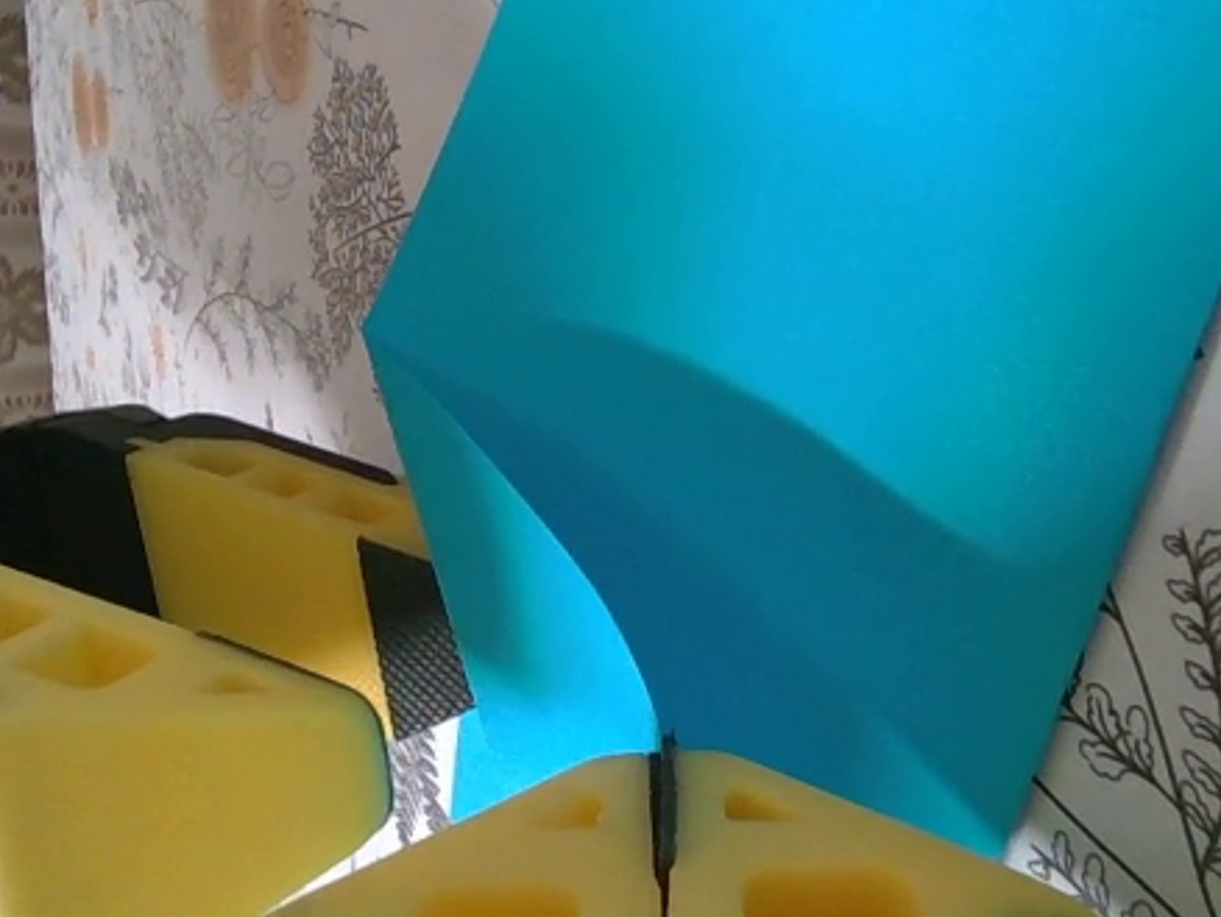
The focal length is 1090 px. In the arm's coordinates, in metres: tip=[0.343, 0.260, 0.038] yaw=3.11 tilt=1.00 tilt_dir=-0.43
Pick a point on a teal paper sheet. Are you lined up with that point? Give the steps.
Teal paper sheet: at (798, 302)
Going straight down, the gripper lands at: (842, 742)
Gap right in the picture ≈ -0.006 m
Gap up in the picture ≈ 0.042 m
Picture right, in the arm's axes = (cos(yaw), sin(yaw)) = (cos(3.11), sin(3.11)) = (-1.000, 0.032)
Picture up, in the arm's axes = (-sin(yaw), cos(yaw)) = (-0.032, -1.000)
Move = gap right × picture right + gap up × picture up = -0.006 × (-1.000, 0.032) + 0.042 × (-0.032, -1.000) = (0.005, -0.042) m
New position = tip + move = (0.343, 0.260) + (0.005, -0.042) = (0.348, 0.218) m
Distance to move = √(0.005² + (-0.042)²) = 0.042 m
Lined up (within 0.02 m)? 0.042 ≥ 0.02, so no
